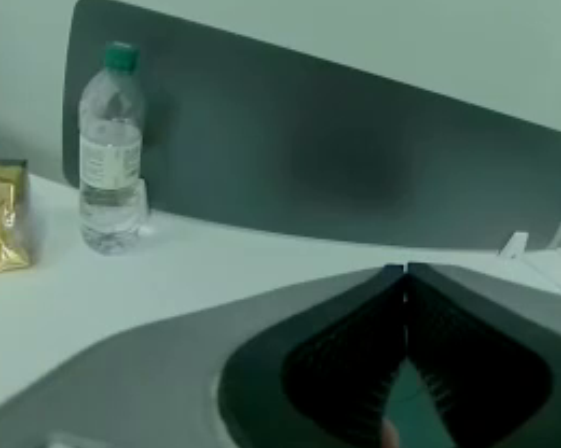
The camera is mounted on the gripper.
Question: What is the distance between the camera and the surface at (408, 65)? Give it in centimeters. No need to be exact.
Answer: 57 cm.

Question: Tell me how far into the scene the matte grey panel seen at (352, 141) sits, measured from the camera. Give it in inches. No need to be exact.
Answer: 16 in.

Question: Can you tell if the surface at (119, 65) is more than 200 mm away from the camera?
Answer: Yes.

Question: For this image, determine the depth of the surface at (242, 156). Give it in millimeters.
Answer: 412 mm.

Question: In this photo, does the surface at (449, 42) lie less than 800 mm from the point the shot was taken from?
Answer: Yes.

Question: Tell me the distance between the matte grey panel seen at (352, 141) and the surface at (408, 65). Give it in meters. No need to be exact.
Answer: 0.32 m.

